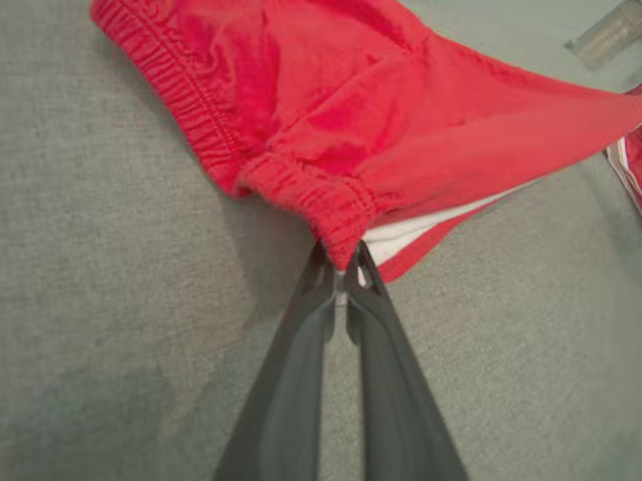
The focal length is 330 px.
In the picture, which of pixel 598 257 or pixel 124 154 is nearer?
pixel 124 154

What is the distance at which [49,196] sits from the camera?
113 millimetres

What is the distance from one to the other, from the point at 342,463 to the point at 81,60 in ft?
0.646

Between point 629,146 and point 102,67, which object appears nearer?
point 102,67

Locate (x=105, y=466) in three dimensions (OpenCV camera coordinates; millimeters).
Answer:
(-63, 67, 95)

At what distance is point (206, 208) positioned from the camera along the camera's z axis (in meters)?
0.133

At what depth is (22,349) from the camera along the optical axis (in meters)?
0.096

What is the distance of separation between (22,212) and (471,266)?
203mm

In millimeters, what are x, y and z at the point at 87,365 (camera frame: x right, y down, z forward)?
(-72, 39, 101)

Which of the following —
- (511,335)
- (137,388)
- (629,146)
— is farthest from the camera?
(629,146)

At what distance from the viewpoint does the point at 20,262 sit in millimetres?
103

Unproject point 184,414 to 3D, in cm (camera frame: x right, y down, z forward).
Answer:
(-4.4, 5.7, 10.8)

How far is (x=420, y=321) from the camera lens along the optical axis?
156 millimetres

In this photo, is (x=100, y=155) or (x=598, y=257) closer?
(x=100, y=155)

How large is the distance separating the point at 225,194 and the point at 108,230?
0.045m

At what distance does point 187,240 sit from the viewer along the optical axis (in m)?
0.126

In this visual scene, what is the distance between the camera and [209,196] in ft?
0.445

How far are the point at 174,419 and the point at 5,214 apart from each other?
0.088m

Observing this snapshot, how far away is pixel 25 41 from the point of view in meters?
0.130

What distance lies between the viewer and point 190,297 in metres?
0.120

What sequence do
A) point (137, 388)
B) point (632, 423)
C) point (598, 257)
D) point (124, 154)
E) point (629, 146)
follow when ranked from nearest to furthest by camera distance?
point (137, 388), point (124, 154), point (632, 423), point (598, 257), point (629, 146)

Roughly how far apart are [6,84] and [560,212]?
33.9 centimetres

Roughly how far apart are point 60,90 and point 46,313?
90 millimetres
